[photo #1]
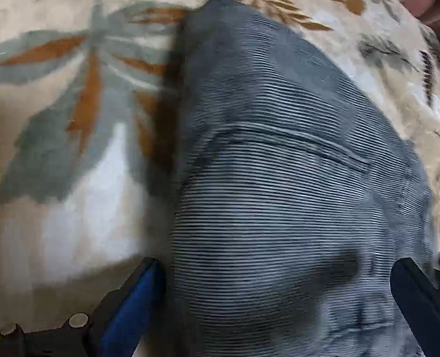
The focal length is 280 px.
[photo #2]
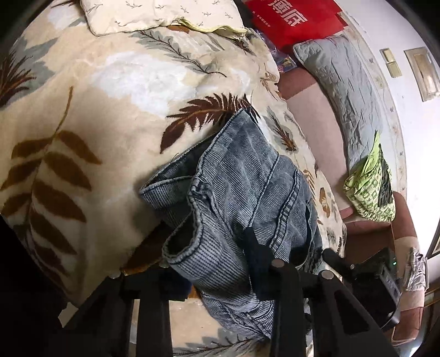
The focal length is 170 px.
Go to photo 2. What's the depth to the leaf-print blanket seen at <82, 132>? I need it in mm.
77
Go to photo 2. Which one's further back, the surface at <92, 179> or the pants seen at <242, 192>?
pants seen at <242, 192>
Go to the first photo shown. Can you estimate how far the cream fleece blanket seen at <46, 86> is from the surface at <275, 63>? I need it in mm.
106
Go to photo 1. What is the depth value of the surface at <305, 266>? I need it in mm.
99
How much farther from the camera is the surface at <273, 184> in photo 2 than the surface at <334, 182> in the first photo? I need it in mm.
44
